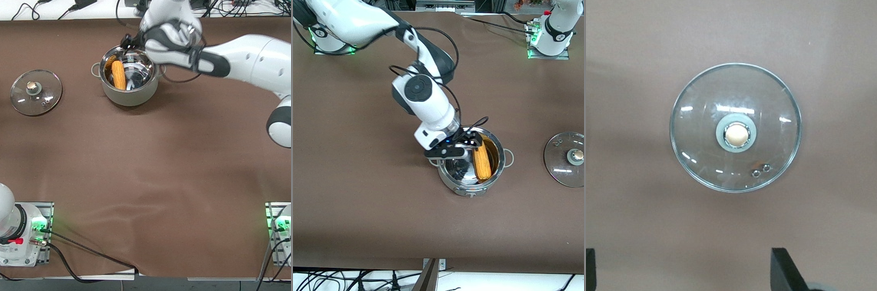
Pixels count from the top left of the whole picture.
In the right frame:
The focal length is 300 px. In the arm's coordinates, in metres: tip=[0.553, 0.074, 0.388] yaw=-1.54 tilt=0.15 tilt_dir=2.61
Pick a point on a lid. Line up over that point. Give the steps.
Lid: at (708, 157)
Going straight down, the gripper lands at: (714, 129)
Offset right in the image ≈ -0.013 m
Offset up in the image ≈ -0.053 m
Image right, in the arm's axes = (cos(yaw), sin(yaw)) = (cos(-1.54), sin(-1.54)) = (0.031, -1.000)
Image up, in the arm's axes = (-sin(yaw), cos(yaw)) = (1.000, 0.031)
Move = offset right · image right + offset up · image up = -0.013 · (0.031, -1.000) + (-0.053) · (1.000, 0.031) = (-0.053, 0.011) m
New position = tip + move = (0.553, 0.074) + (-0.053, 0.011) = (0.500, 0.085) m
Distance to move = √((-0.053)² + 0.011²) = 0.054 m
Lined up before moving (within 0.02 m)? 0.054 ≥ 0.02, so no
